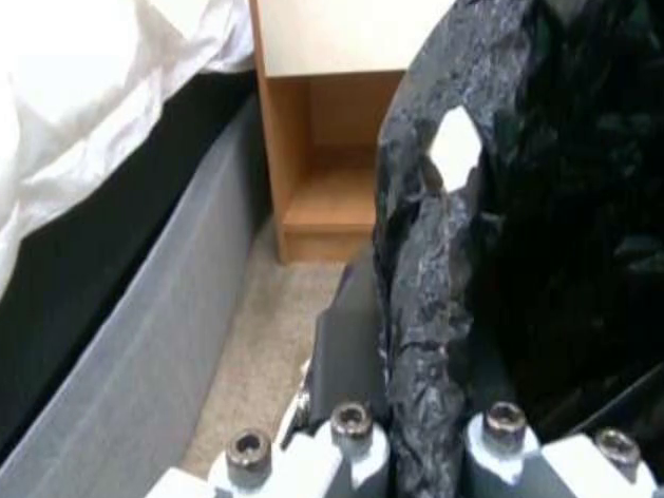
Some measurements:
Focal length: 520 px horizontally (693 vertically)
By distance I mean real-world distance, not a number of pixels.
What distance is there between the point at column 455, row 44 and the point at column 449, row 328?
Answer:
59 mm
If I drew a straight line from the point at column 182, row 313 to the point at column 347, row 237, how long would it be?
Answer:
374 mm
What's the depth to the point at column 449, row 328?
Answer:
101 mm
